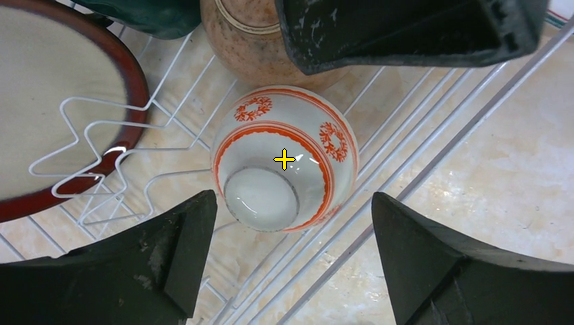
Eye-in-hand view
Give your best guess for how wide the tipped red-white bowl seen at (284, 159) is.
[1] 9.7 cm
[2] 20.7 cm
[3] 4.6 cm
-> 1
